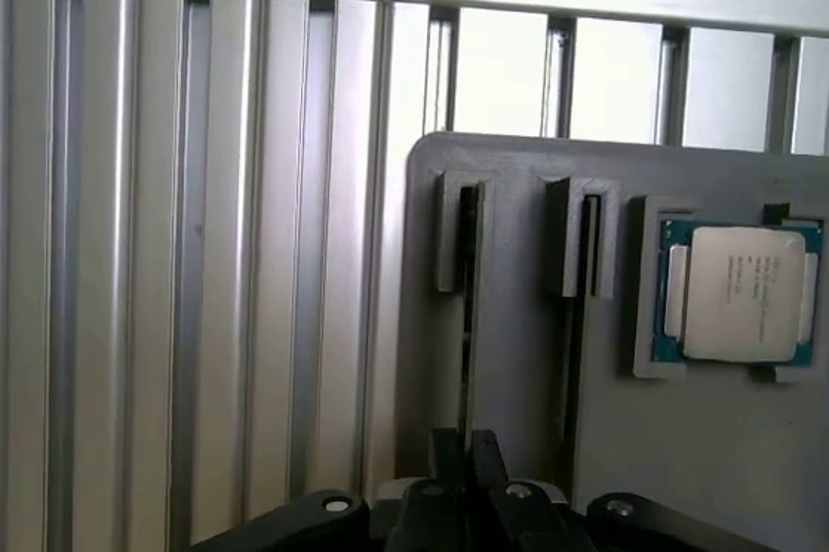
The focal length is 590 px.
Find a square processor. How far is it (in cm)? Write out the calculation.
Pixel: (736, 291)
Endpoints: (657, 289), (814, 297)
Size in the image = sqrt((814 - 657)^2 + (297 - 289)^2) = 157 px
True size ≈ 5.1 cm
Depth = focal length * true size / size in the image = 590 * 5.1 / 157 = 19.2 cm
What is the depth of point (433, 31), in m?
0.192
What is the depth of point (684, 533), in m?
0.092
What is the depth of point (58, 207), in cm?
18.9
